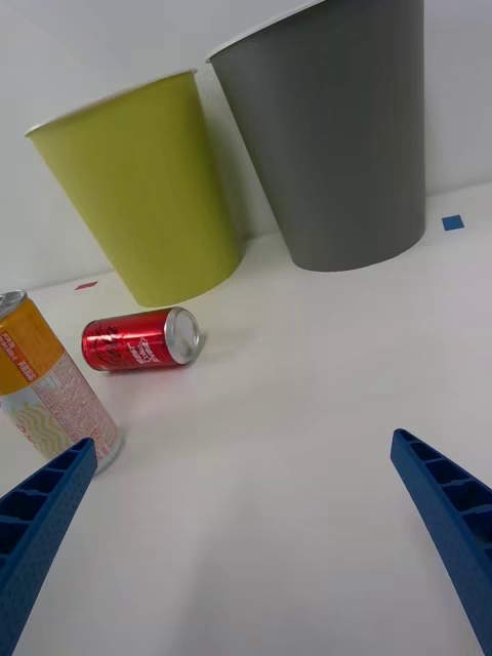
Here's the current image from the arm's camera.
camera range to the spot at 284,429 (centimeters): 26
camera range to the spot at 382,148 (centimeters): 36
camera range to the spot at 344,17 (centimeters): 30
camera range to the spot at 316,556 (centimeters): 19
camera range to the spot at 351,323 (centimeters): 34
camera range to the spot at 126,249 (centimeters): 46
